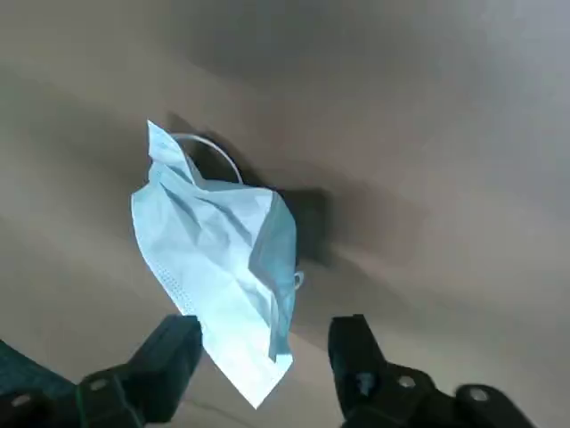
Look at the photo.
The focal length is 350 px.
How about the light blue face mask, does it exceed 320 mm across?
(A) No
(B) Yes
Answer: (A) No
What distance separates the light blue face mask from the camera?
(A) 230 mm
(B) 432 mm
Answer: (A) 230 mm
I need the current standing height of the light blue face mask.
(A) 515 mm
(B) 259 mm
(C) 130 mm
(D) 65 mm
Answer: (D) 65 mm
